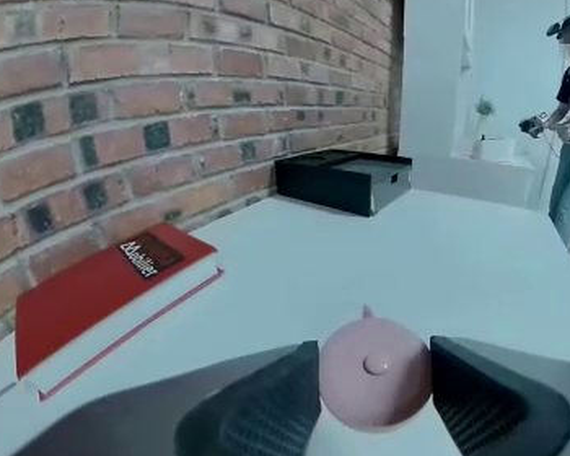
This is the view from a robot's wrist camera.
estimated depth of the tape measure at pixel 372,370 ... 9 cm
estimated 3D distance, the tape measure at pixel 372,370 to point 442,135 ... 105 cm
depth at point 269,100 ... 52 cm
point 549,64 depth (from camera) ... 92 cm
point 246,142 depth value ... 51 cm
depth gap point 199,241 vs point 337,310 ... 10 cm
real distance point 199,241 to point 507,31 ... 244 cm
